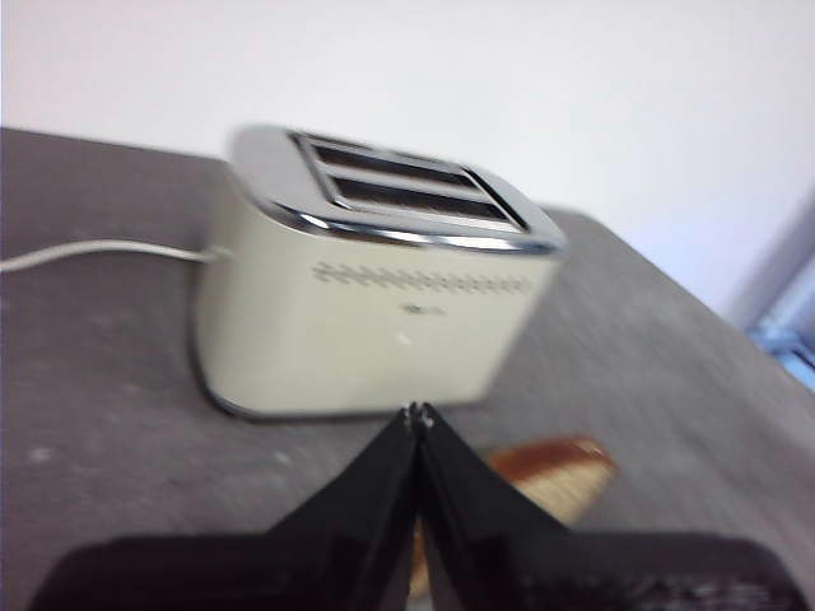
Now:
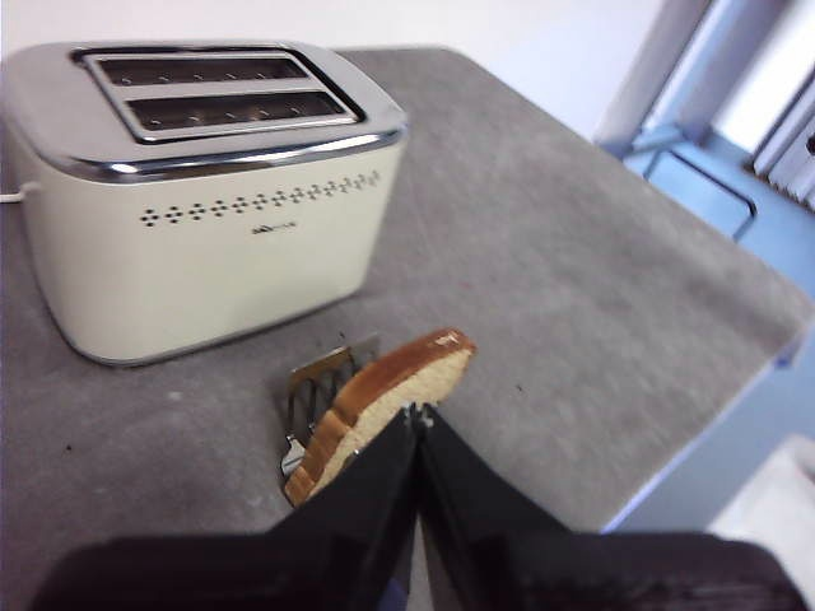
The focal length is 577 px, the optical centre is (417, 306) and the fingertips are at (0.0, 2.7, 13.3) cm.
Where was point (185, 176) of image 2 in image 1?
[362, 239]
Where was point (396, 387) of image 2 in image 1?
[530, 483]
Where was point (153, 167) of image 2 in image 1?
[338, 227]
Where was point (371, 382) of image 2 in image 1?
[504, 469]
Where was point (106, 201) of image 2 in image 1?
[289, 246]
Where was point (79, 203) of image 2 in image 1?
[266, 242]
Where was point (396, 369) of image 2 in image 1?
[532, 459]
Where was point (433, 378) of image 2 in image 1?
[567, 491]
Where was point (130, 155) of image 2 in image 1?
[323, 212]
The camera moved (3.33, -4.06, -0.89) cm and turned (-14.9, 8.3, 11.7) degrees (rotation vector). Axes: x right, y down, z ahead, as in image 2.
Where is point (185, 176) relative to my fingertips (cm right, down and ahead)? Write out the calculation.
Same point in image 1: (362, 239)
Lens distortion: small
Corrected for the turn = (362, 239) rotated by (14.9, -8.3, -11.7) degrees = (239, 98)
Parallax in y = 98 - 176 = -78 px
Pixels from centre = 98 - 306 = -208 px
Depth = (focal length × move down - pixels from centre × move ahead) / parallax = (577 × (-4.06) - (-208) × (-0.89)) / (-78) = (-2342.62 - 185.12) / (-78) = -2527.74 / (-78) = 32.4 cm
Right of the camera = (x - centre x) × depth / focal length = (185 - 417) × 32.4 / 577 = -13.0 cm
Down from the camera = (y - centre y) × depth / focal length = (176 - 306) × 32.4 / 577 = -7.3 cm
Offset = (right, down, depth) - fingertips = (-13.0, -7.3, 32.4) - (0.0, 2.7, 13.3) = (-13.0, -10.0, 19.1) cm
Would the fingertips close on that exact spot? no
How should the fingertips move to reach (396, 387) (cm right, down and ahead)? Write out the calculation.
Same point in image 1: (530, 483)
Lens distortion: small
Corrected for the turn = (530, 483) rotated by (14.9, -8.3, -11.7) degrees = (459, 310)
Parallax in y = 310 - 387 = -77 px
Pixels from centre = 310 - 306 = 4 px
Depth = (focal length × move down - pixels from centre × move ahead) / parallax = (577 × (-4.06) - 4 × (-0.89)) / (-77) = (-2342.62 - (-3.56)) / (-77) = -2339.06 / (-77) = 30.4 cm
Right of the camera = (x - centre x) × depth / focal length = (396 - 417) × 30.4 / 577 = -1.1 cm
Down from the camera = (y - centre y) × depth / focal length = (387 - 306) × 30.4 / 577 = 4.3 cm
Offset = (right, down, depth) - fingertips = (-1.1, 4.3, 30.4) - (0.0, 2.7, 13.3) = (-1.1, 1.6, 17.1) cm
Would the fingertips close on that exact spot? no
